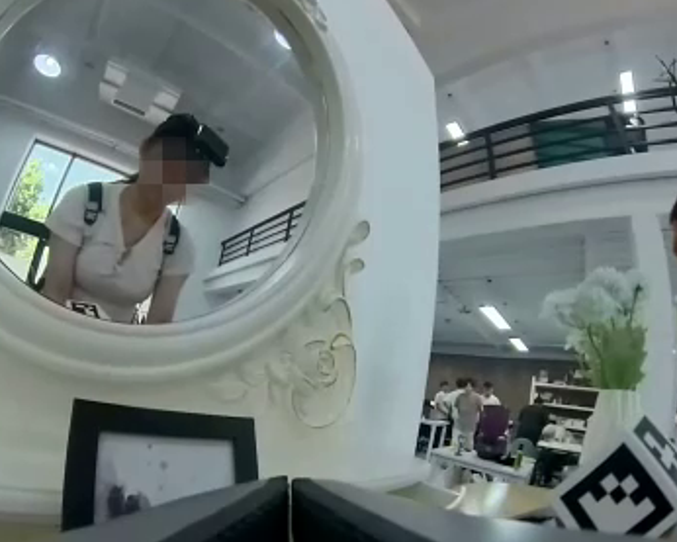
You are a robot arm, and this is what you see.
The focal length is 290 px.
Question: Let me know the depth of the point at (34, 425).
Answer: Depth: 0.131 meters.

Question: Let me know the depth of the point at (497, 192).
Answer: Depth: 2.533 meters.

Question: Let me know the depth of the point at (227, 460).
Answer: Depth: 0.143 meters.

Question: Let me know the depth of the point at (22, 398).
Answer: Depth: 0.130 meters.

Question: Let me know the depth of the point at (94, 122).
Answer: Depth: 0.245 meters.

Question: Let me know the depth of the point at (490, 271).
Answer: Depth: 3.438 meters.

